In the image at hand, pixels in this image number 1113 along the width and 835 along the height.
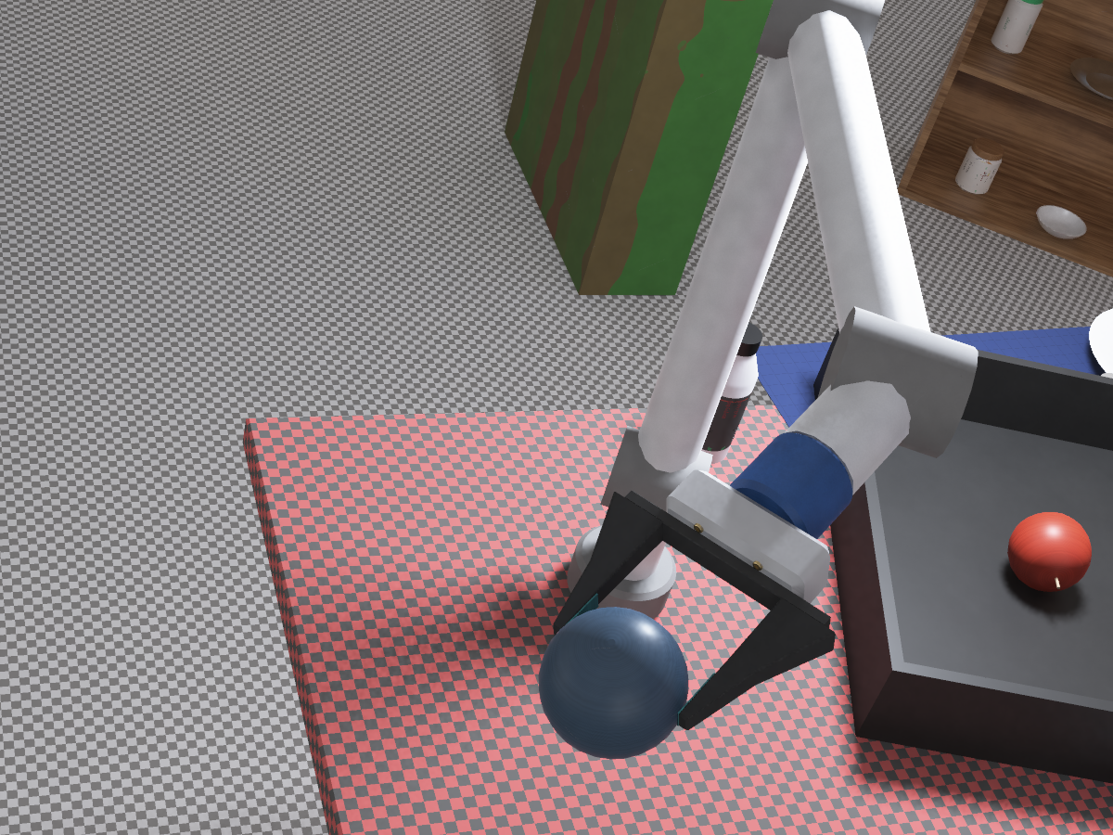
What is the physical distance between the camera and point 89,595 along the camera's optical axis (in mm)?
2118

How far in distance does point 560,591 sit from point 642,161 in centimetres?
152.5

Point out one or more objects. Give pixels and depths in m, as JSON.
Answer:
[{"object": "ball", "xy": [613, 683], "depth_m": 0.710}]

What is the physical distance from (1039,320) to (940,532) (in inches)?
71.91

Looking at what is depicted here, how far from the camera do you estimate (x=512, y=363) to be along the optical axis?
8.721ft

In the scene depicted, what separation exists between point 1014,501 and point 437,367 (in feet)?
4.29

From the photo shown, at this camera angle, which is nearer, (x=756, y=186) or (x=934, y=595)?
(x=756, y=186)

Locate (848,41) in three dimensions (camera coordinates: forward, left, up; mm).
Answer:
(995, -173, 224)

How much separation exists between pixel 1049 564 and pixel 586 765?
0.43 m

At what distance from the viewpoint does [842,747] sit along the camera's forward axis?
1.20 metres

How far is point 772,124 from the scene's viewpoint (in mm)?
1050

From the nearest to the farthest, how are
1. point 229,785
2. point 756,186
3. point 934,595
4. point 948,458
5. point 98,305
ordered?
point 756,186 → point 934,595 → point 948,458 → point 229,785 → point 98,305

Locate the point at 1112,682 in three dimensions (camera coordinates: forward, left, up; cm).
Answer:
(130.6, -43.4, -20.7)

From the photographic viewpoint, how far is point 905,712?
1.19 metres

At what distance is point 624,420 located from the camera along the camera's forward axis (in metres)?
1.41

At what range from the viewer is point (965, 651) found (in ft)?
4.25

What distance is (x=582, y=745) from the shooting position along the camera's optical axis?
2.382ft
